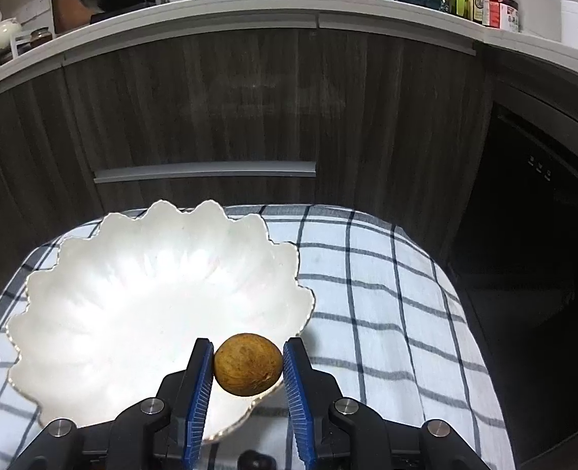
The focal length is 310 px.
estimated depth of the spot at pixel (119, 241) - 33 cm
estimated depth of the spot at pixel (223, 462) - 19 cm
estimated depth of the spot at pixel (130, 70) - 56 cm
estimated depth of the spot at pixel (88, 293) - 29 cm
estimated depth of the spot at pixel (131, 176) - 72 cm
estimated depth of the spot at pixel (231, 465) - 19 cm
